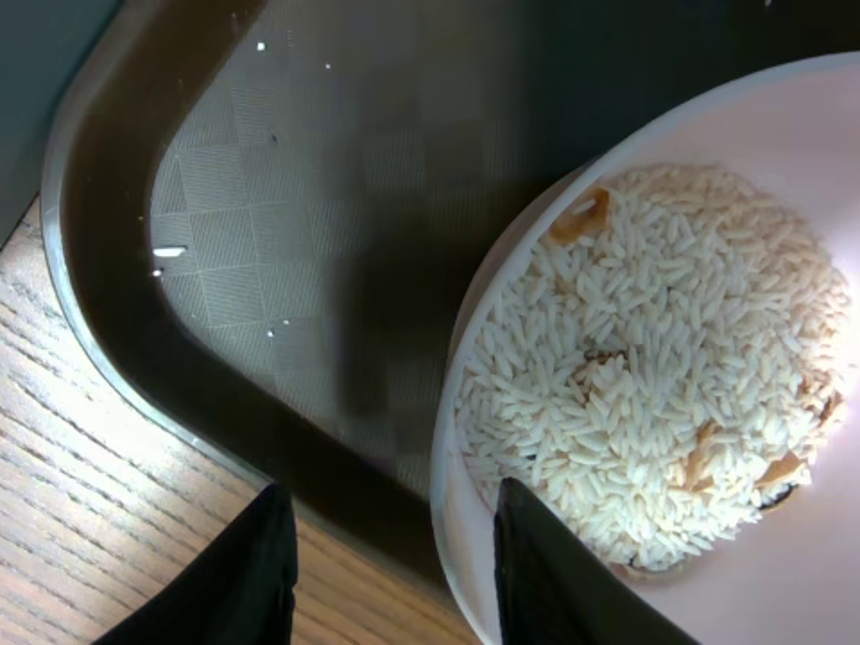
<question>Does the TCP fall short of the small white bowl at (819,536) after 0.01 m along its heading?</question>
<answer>yes</answer>
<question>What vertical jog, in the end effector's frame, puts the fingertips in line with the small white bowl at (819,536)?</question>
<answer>down: 0.023 m</answer>
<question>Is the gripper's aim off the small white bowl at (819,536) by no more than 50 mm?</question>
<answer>no</answer>
